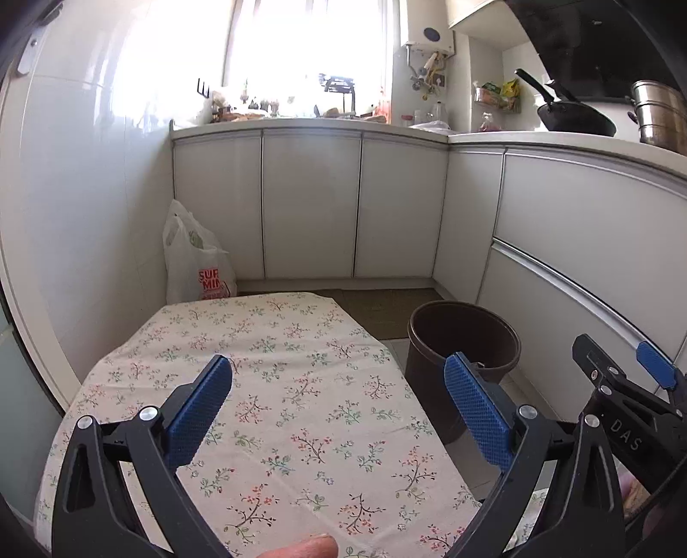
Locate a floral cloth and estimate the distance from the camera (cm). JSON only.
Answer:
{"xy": [275, 386], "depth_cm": 39.7}

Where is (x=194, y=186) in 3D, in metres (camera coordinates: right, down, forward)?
(-0.607, -0.413, 0.940)

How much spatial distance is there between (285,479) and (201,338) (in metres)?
0.35

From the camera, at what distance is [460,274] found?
1.02m

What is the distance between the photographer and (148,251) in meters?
0.78

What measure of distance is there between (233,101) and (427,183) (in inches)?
50.02

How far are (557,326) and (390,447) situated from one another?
56.2 cm

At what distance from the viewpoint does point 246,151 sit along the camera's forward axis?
3.035 feet

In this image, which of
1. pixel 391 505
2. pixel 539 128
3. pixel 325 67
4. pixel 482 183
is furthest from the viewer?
pixel 325 67

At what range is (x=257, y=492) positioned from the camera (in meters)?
0.23

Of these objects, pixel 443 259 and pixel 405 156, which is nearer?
pixel 405 156

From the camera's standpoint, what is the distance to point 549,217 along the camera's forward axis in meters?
0.53

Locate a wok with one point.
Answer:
(573, 118)

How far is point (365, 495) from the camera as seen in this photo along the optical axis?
0.774 ft

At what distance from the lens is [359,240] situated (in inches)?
45.54

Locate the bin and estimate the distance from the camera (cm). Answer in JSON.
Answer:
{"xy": [462, 344], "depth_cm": 63.6}

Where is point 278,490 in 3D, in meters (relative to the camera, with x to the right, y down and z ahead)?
(-0.071, 0.244, 0.236)

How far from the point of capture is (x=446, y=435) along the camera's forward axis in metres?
0.51

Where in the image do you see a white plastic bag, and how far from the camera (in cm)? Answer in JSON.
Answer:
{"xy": [196, 266], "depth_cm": 88.9}

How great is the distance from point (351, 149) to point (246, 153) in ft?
1.41

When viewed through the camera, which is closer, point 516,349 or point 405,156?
point 516,349
